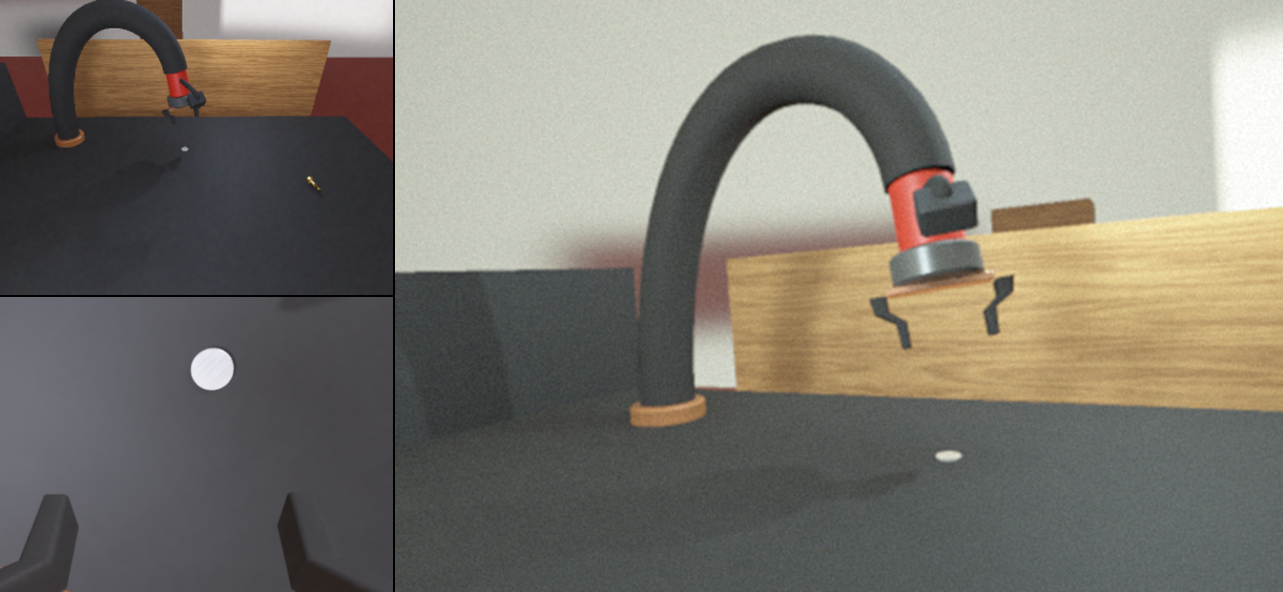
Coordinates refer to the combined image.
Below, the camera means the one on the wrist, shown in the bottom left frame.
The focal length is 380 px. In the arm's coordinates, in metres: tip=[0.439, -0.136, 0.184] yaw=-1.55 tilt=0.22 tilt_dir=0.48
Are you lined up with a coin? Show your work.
Coin: at (212, 368)
Spot straight below the gripper: (194, 387)
Offset right in the image ≈ 0.009 m
Offset up in the image ≈ 0.011 m
Image right, in the arm's axes = (cos(yaw), sin(yaw)) = (cos(-1.55), sin(-1.55)) = (0.021, -1.000)
Image up, in the arm's axes = (-sin(yaw), cos(yaw)) = (1.000, 0.021)
Move = offset right · image right + offset up · image up = 0.009 · (0.021, -1.000) + 0.011 · (1.000, 0.021) = (0.011, -0.009) m
New position = tip + move = (0.439, -0.136) + (0.011, -0.009) = (0.450, -0.145) m
Length of the move = √(0.011² + (-0.009)²) = 0.014 m
Lined up (within 0.02 m)? 0.014 < 0.02, so yes
